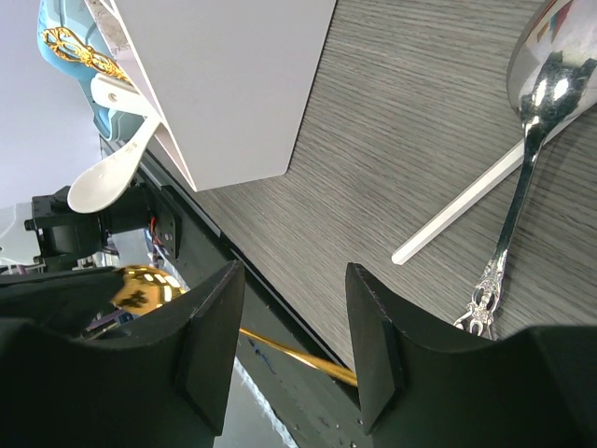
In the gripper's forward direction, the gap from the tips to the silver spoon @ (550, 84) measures 3 cm.
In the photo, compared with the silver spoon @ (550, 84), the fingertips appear lower.
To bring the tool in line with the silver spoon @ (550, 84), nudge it right.
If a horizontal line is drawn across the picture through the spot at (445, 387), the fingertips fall above it.
